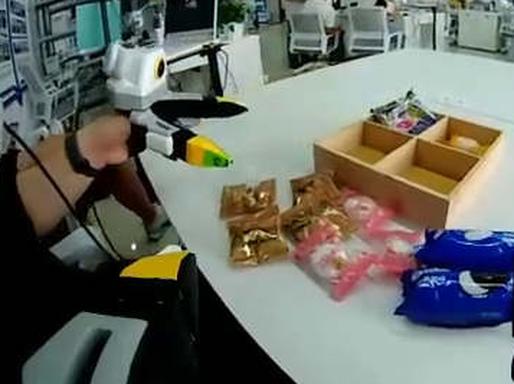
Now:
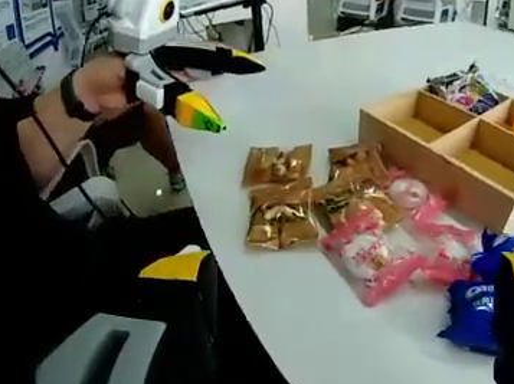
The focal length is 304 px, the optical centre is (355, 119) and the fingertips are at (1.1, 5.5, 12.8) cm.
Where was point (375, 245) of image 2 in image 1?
[334, 250]
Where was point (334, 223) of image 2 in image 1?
[300, 238]
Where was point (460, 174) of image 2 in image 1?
[401, 187]
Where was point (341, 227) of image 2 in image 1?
[306, 241]
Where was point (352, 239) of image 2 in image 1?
[315, 249]
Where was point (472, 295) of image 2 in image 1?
[416, 277]
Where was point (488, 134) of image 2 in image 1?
[426, 150]
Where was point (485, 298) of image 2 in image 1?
[427, 277]
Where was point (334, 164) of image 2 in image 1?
[296, 192]
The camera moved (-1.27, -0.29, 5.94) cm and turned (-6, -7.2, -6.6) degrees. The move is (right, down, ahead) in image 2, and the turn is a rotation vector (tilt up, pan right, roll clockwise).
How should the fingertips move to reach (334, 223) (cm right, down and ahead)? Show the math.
Same point in image 1: (300, 238)
Lens distortion: too large to triangulate
Depth ≈ 24.2 cm
Right of the camera ≈ -1.7 cm
Down from the camera ≈ 8.7 cm
Offset = (right, down, depth) - fingertips = (-1.7, 8.7, 24.2) - (1.1, 5.5, 12.8) = (-2.8, 3.2, 11.4) cm
Would closing now pinch that exact spot? no
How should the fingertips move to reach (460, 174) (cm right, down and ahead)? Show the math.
Same point in image 1: (401, 187)
Lens distortion: too large to triangulate
Depth ≈ 26.1 cm
Right of the camera ≈ 9.5 cm
Down from the camera ≈ 5.0 cm
Offset = (right, down, depth) - fingertips = (9.5, 5.0, 26.1) - (1.1, 5.5, 12.8) = (8.4, -0.5, 13.3) cm
Would closing now pinch that exact spot? no
